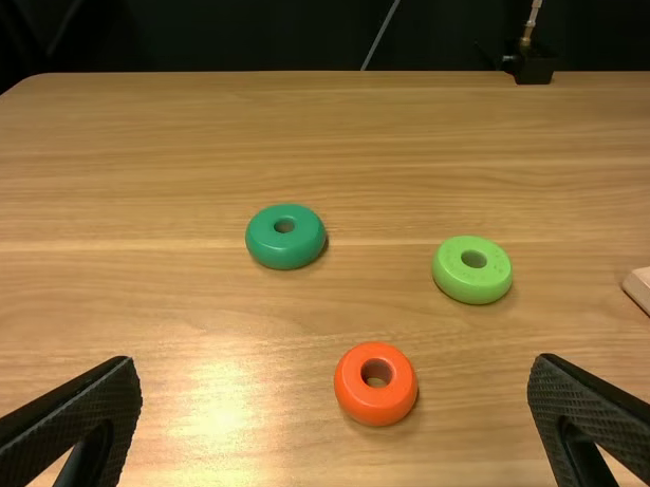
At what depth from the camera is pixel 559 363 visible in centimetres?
7.4

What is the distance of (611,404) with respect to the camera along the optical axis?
6.4cm

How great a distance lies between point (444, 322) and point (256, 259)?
0.133 meters

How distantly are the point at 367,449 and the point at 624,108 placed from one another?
51.6 cm

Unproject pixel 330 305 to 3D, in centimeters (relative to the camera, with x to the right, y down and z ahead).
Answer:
(0.3, 4.0, 26.9)

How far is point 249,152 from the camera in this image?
411 millimetres

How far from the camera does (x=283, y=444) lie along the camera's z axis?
20.6cm

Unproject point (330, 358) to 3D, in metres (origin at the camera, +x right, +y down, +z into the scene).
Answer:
(0.003, 0.067, 0.241)

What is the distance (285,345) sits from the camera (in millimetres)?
248

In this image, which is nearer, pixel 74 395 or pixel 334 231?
pixel 74 395

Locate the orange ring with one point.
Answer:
[374,384]

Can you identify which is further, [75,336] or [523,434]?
[75,336]

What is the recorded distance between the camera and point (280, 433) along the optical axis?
0.210 m

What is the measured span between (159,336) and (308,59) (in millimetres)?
474

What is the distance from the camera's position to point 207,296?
276 millimetres

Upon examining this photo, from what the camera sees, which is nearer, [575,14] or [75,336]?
[75,336]

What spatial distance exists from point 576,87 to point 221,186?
48.0cm

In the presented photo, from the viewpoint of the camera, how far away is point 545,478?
0.632ft

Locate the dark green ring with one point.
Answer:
[286,236]
